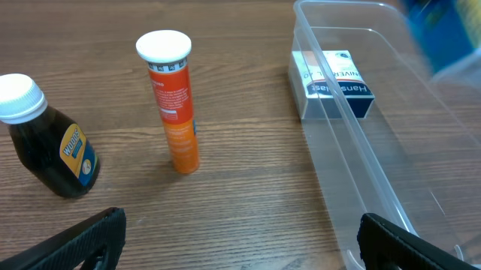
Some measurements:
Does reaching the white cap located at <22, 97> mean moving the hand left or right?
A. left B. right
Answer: A
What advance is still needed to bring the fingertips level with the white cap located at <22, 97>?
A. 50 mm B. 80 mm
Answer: B
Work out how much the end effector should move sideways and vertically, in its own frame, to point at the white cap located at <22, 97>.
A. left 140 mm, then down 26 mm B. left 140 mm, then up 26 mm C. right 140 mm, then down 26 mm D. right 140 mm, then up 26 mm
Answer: B
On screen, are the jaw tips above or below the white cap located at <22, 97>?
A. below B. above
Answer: A
